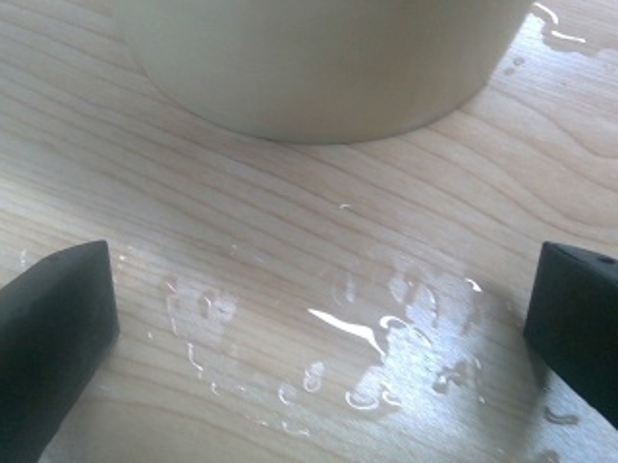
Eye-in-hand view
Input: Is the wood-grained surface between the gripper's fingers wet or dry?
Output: Wet in places
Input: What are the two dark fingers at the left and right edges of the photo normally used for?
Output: They are used to grip and hold objects.
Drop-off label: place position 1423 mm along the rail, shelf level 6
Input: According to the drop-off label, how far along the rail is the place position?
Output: 1423 mm
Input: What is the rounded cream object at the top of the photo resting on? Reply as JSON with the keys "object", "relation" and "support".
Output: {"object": "rounded cream object", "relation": "on", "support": "wood-grained surface"}
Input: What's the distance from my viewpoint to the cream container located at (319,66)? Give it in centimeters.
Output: 10.1 centimeters
